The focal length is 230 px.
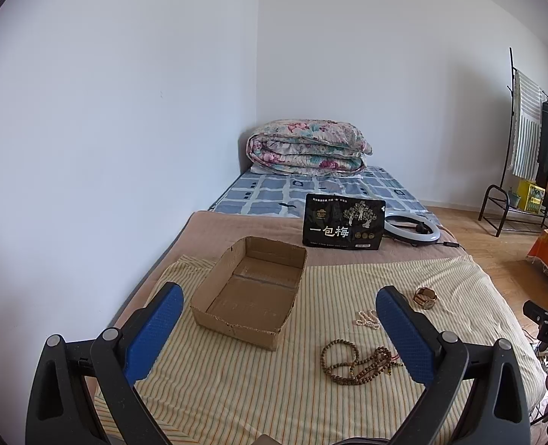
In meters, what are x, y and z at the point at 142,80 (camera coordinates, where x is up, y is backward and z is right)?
(0.332, -0.408, -0.310)

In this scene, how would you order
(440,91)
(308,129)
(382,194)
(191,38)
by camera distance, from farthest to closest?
(440,91) > (308,129) > (382,194) > (191,38)

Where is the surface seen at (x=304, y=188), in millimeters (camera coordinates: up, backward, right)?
(172, -1152, 150)

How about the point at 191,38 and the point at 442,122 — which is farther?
the point at 442,122

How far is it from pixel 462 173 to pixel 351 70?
4.511 feet

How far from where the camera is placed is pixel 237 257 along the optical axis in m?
0.559

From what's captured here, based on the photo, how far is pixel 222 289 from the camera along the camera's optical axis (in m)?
0.489

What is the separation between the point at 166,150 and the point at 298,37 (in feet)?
4.919

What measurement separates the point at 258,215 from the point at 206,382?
2.074ft

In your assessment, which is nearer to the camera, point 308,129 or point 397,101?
point 308,129

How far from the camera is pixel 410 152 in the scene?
1638mm

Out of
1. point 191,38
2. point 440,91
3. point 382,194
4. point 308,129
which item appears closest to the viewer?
point 191,38

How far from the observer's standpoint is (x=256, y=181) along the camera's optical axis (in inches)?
49.98

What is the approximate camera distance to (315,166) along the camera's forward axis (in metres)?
1.332

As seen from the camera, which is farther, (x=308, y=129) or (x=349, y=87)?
(x=349, y=87)

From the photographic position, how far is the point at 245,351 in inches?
14.27

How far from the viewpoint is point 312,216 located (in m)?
0.642

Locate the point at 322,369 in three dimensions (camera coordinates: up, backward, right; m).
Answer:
(-0.245, -0.328, 0.079)

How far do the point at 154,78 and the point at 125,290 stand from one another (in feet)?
1.719

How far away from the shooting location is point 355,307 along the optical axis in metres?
0.450

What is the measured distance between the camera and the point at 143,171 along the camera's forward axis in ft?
1.632

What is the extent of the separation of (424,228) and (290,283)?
0.593 metres

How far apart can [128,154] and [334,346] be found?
0.573 m
